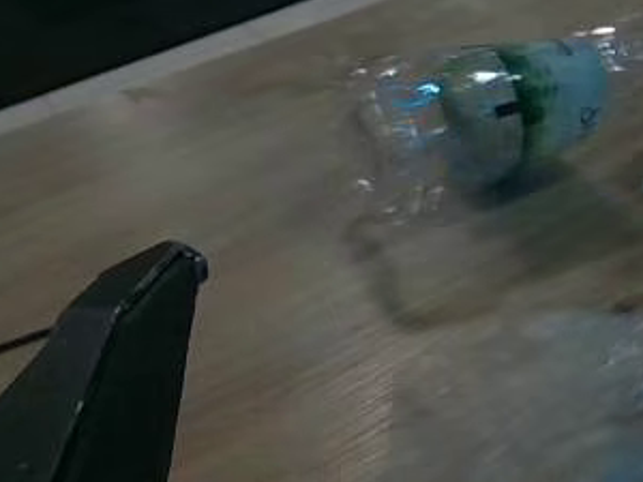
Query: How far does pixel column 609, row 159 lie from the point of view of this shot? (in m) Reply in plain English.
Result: The range from the camera to pixel column 609, row 159 is 0.374 m.
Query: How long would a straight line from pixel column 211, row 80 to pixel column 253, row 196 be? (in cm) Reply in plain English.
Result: The 3D distance between pixel column 211, row 80 and pixel column 253, row 196 comes to 11.9 cm.
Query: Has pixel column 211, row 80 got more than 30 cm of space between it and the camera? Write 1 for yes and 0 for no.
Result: 1
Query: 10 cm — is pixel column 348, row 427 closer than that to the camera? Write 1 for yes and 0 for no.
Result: 0
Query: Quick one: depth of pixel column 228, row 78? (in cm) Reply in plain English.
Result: The z-distance from the camera to pixel column 228, row 78 is 48.9 cm.
